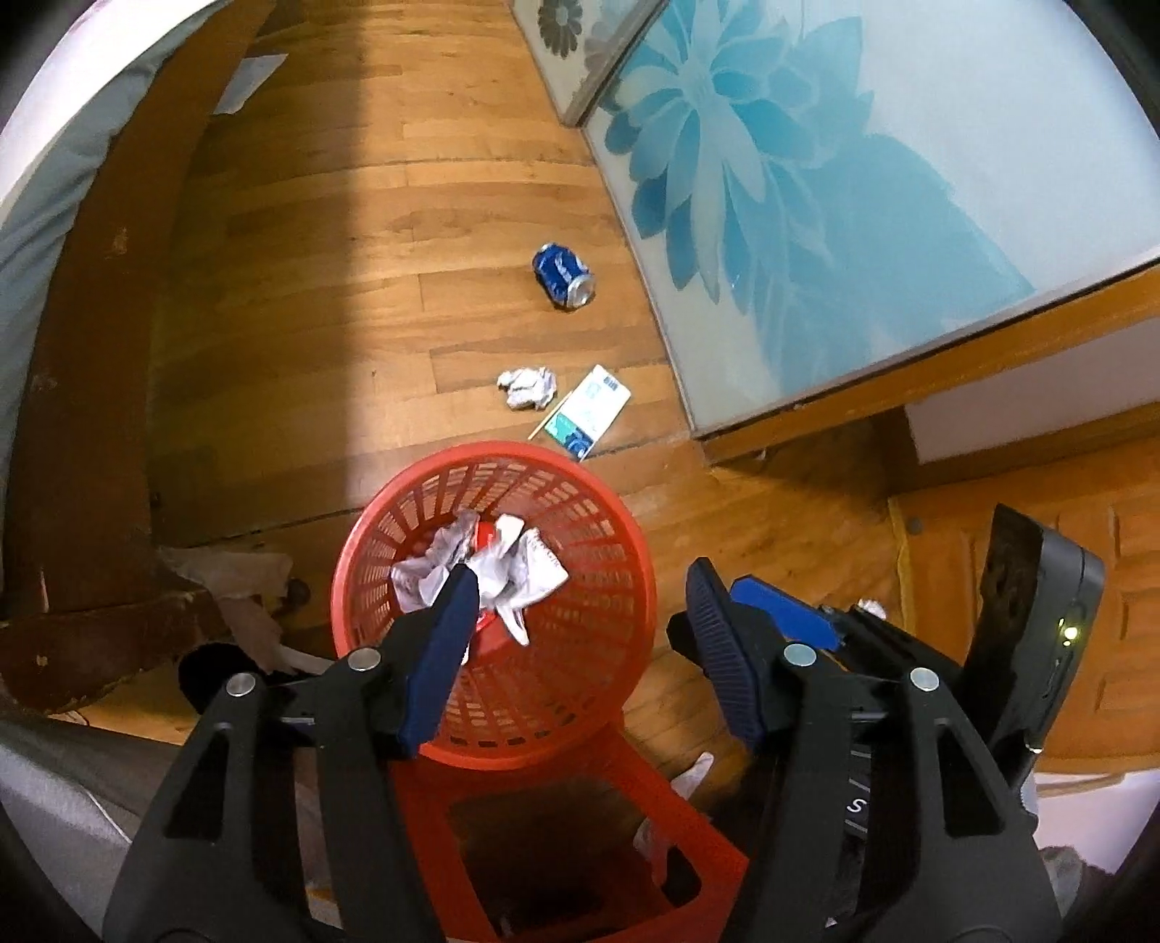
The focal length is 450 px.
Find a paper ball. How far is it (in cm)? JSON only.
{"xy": [528, 387], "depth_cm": 61.9}
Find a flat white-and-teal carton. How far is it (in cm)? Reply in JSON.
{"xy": [588, 414], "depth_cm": 67.6}
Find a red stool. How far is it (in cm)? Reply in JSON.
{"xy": [581, 834], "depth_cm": 55.8}
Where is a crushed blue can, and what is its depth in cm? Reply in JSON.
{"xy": [565, 277], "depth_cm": 65.0}
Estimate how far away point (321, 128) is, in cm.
56.2
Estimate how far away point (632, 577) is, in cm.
39.9
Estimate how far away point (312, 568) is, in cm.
49.1
